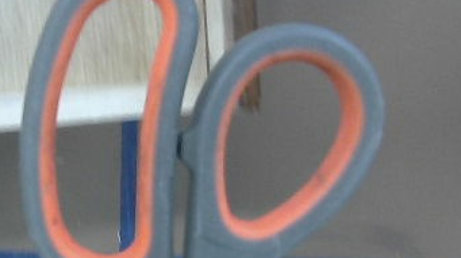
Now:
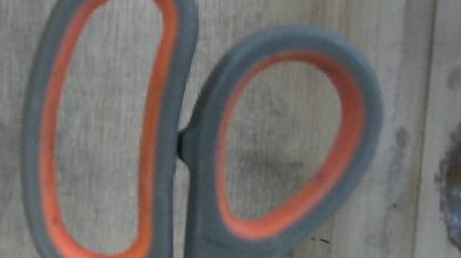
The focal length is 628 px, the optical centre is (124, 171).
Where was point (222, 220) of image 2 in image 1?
moved
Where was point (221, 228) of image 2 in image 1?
moved
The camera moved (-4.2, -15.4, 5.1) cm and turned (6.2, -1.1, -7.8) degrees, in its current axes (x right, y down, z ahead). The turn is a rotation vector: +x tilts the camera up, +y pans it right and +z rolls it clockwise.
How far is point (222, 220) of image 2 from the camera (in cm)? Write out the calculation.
Match in image 1: it moved, so can't triangulate
Depth by eye ≈ 13.9 cm
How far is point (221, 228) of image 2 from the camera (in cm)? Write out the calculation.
Match in image 1: it moved, so can't triangulate
Depth by eye ≈ 14.0 cm
